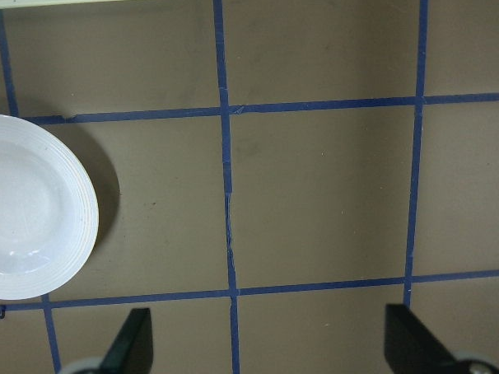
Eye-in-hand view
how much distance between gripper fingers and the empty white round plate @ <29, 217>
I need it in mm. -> 409 millimeters.
